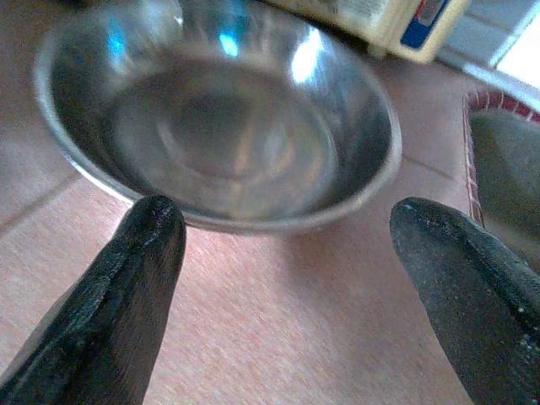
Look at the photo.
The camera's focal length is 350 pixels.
1. Can you tell me which is farther away, point (34, 347) or point (178, 41)?
Point (178, 41).
2. Is point (71, 318) in excess of 0.036 metres from the lens?
Yep.
3. Depth order question: does point (133, 130) come after point (430, 217) going away from the camera?
Yep.
4. Quick one: depth of point (245, 266)?
0.143 metres.
5. Distance of point (245, 266) relative to point (430, 217)?
0.081 metres.
6. What's the distance from my viewpoint to point (510, 22)?
0.361 metres.
